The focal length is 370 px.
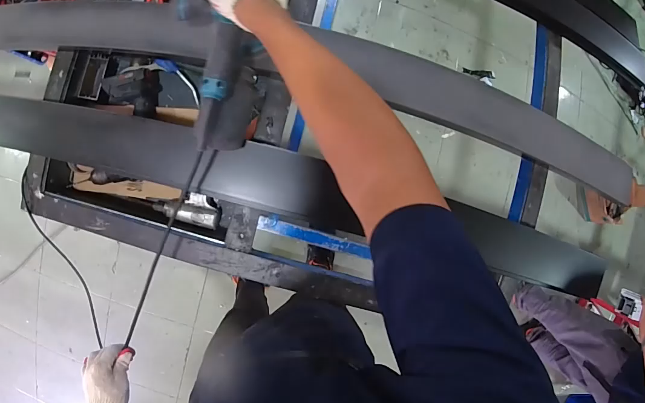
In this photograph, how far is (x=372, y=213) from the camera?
0.318 meters

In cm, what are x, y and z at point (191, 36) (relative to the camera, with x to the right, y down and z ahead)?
(-21.3, -28.9, 56.5)

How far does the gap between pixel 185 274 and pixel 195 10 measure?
1.125 metres

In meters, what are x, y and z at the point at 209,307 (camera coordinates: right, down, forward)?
(-0.447, 0.426, 1.400)

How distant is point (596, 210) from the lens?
147.6 cm

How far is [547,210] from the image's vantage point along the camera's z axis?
4.983 ft

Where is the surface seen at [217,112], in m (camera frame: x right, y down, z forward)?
(-0.147, -0.130, 0.509)

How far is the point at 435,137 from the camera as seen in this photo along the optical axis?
1.505 m

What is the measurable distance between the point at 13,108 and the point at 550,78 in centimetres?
115.7

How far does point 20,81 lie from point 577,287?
2.160 metres

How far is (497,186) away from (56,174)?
162.4cm

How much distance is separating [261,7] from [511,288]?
2.441ft

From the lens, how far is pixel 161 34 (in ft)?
1.825

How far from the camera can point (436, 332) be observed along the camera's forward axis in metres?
0.230

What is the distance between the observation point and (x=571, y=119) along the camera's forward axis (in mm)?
1560

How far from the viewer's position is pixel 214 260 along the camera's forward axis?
2.166 ft

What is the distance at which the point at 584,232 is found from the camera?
1.642 metres
